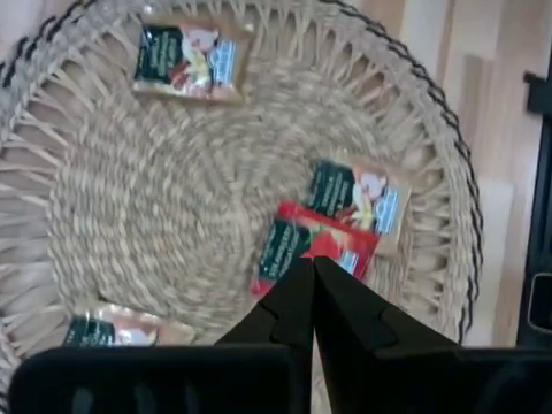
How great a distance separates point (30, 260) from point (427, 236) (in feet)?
0.878

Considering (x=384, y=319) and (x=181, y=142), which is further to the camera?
(x=181, y=142)

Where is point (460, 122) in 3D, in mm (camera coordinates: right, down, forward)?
(144, -66, 288)

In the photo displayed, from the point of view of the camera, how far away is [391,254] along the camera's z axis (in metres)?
0.266

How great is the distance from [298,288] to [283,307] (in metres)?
0.011

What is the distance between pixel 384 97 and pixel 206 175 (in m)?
0.143

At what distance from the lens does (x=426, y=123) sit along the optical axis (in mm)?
279

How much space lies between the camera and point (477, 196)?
0.930 feet

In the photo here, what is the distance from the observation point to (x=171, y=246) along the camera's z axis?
0.800 ft

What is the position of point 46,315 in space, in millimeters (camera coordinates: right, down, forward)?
(-141, 67, 229)

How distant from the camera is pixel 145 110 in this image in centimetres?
24.7

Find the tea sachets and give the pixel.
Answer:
[314, 250]

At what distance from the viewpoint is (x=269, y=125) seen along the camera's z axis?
0.260 meters

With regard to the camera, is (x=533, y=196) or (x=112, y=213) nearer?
(x=112, y=213)

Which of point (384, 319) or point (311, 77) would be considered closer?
point (384, 319)

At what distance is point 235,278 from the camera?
248mm

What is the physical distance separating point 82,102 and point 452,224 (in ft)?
0.893

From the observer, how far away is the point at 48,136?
237 mm
